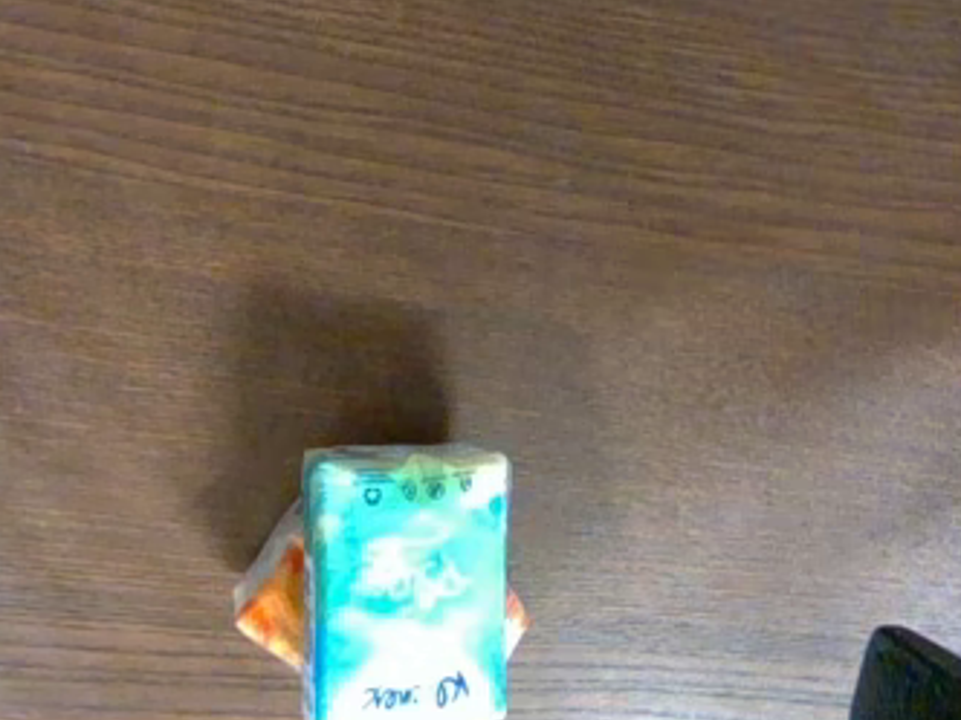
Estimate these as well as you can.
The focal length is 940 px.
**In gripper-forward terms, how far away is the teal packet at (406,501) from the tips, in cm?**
12.6 cm.

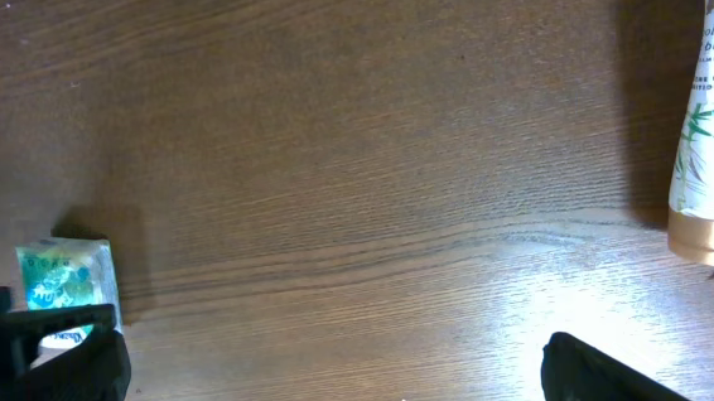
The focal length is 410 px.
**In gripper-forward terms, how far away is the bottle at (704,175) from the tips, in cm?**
11.7 cm.

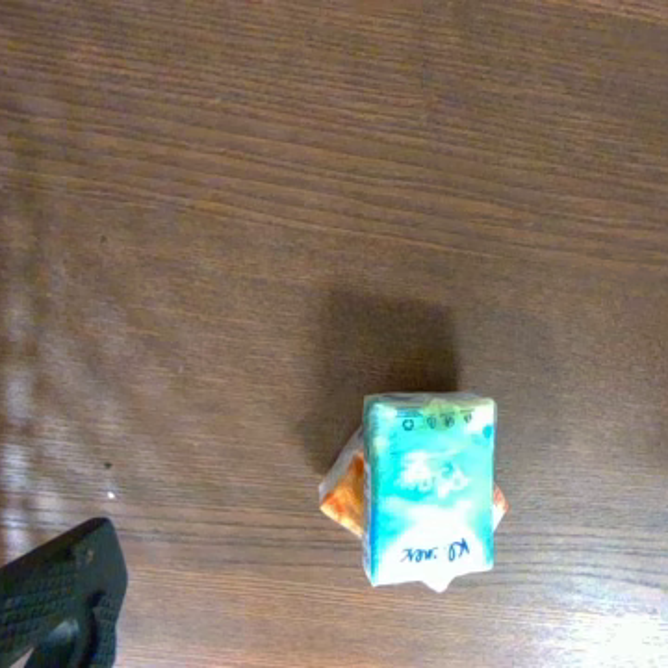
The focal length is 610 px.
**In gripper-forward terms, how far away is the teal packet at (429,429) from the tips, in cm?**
12.6 cm.

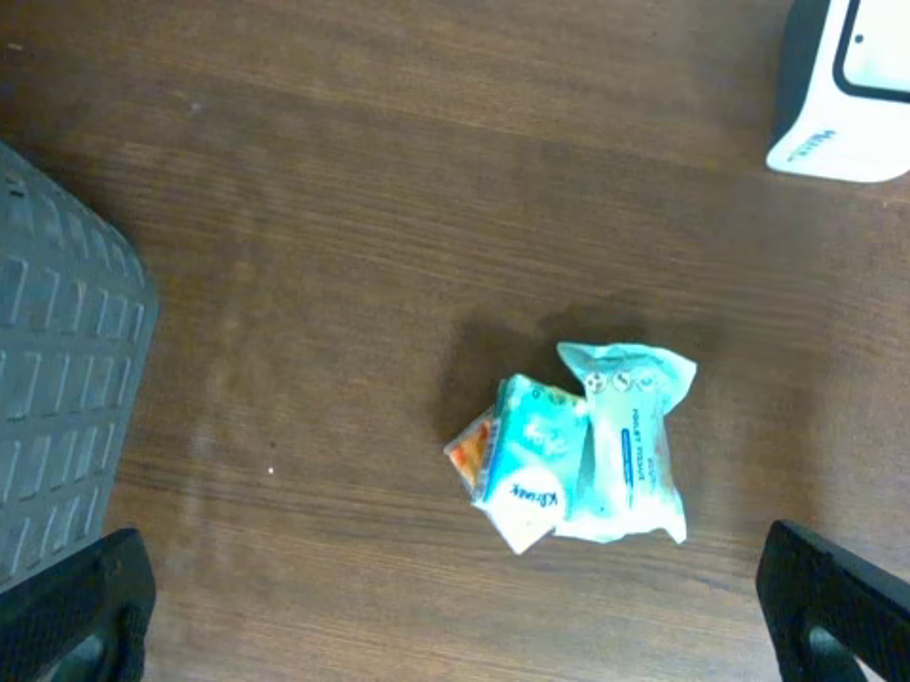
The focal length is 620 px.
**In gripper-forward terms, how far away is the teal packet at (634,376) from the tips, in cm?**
23.8 cm.

